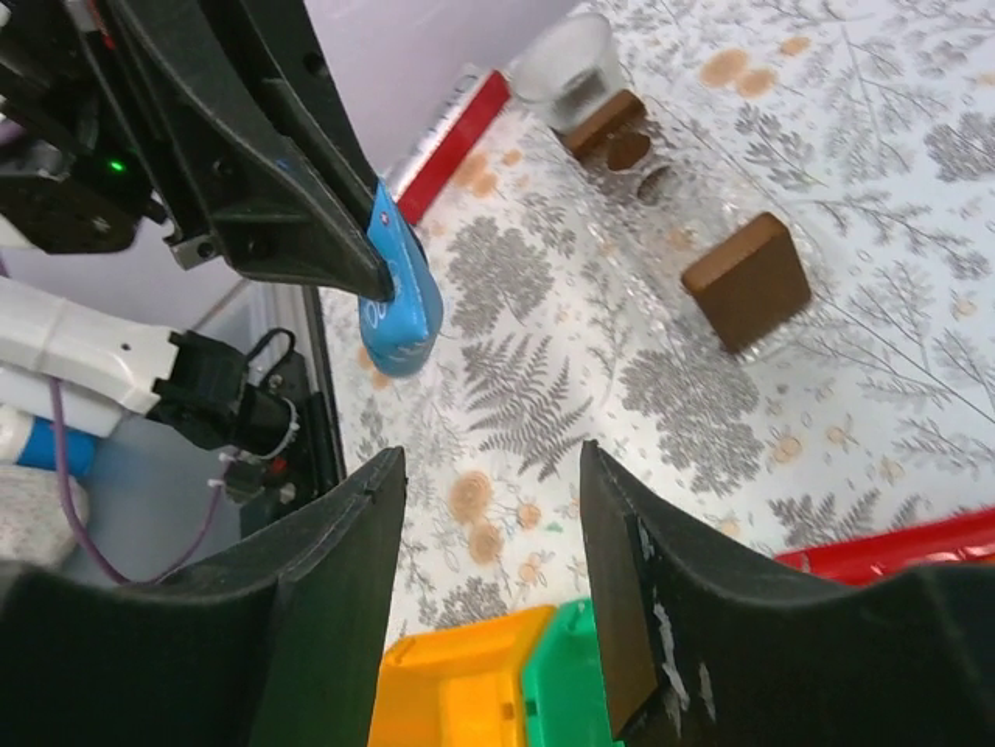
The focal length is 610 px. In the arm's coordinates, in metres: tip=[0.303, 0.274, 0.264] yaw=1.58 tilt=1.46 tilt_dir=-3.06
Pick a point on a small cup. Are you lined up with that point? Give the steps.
Small cup: at (551, 86)
Going straight down, the gripper lands at: (745, 624)
Offset right in the picture ≈ -0.046 m
Offset up in the picture ≈ 0.397 m
Picture right, in the arm's axes = (cos(yaw), sin(yaw)) = (cos(1.58), sin(1.58)) = (-0.009, 1.000)
Picture up, in the arm's axes = (-sin(yaw), cos(yaw)) = (-1.000, -0.009)
Move = offset right × picture right + offset up × picture up = -0.046 × (-0.009, 1.000) + 0.397 × (-1.000, -0.009) = (-0.397, -0.050) m
Target = tip + move = (0.303, 0.274) + (-0.397, -0.050) = (-0.094, 0.224) m
Length of the move = √((-0.397)² + (-0.050)²) = 0.400 m
Lined up (within 0.02 m)? 0.400 ≥ 0.02, so no
